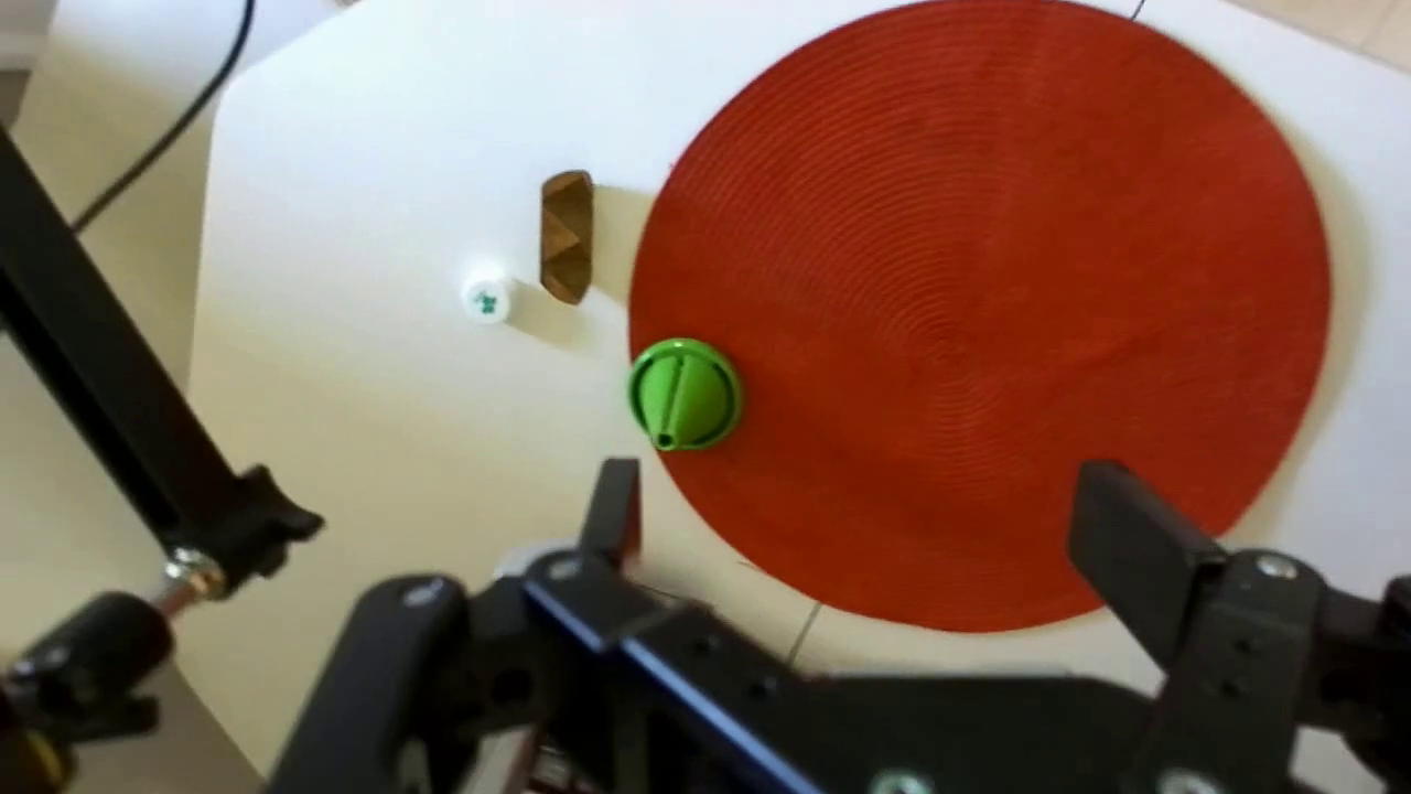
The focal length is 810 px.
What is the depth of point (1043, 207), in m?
0.422
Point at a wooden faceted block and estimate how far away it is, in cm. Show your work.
Pixel: (566, 218)
Edges: (566, 302), (568, 171)
Size in pixels = √((568 - 566)² + (302 - 171)²) = 131 px
Actual size ≈ 7.2 cm
Distance from the camera = focal length · actual size / size in pixels = 810 · 7.2 / 131 = 44.5 cm
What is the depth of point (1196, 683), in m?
0.085
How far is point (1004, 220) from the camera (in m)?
0.428
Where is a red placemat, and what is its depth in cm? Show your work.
Pixel: (982, 240)
Edges: (678, 484), (1278, 134)
Size in pixels = √((1278 - 678)² + (484 - 134)²) = 695 px
Actual size ≈ 37.0 cm
Distance from the camera = focal length · actual size / size in pixels = 810 · 37.0 / 695 = 43.1 cm
